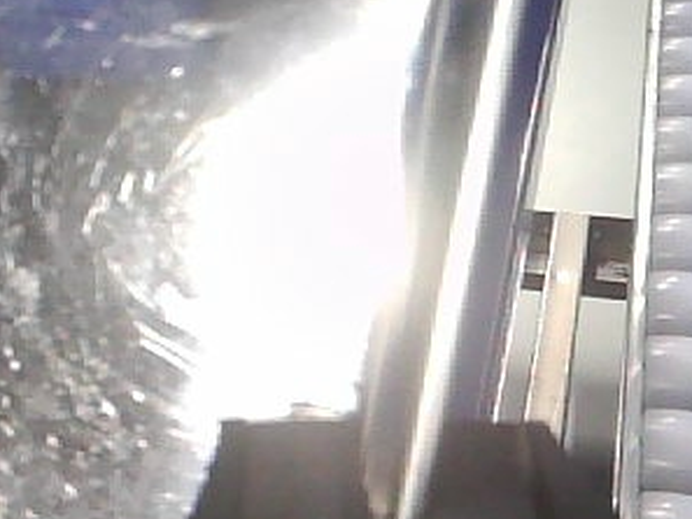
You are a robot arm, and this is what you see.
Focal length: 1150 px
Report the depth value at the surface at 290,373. 0.233 meters
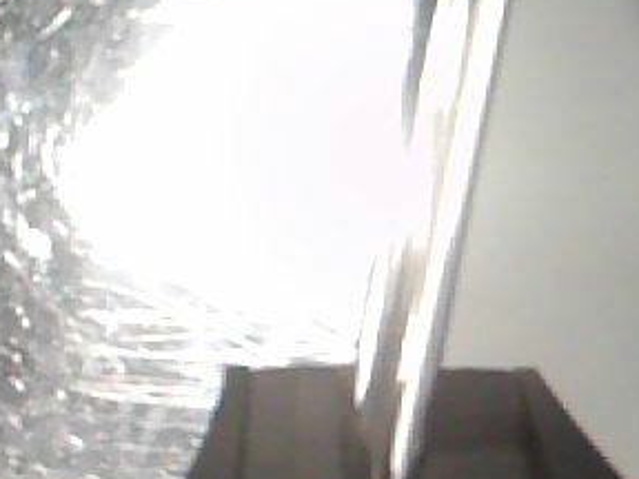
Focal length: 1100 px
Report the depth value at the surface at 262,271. 0.166 meters
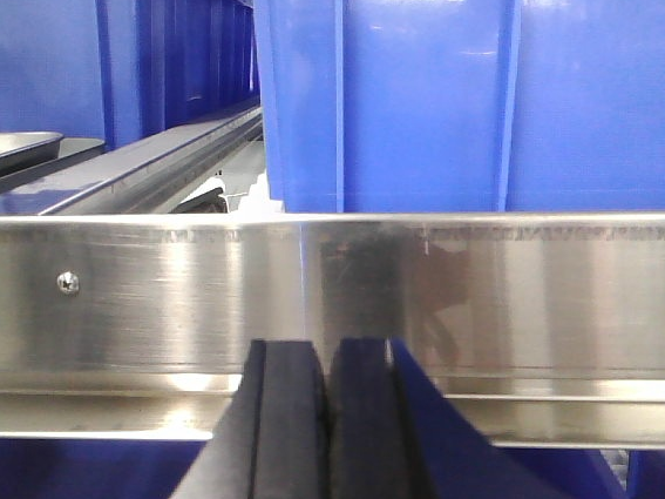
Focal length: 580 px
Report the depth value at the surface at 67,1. 0.436 meters
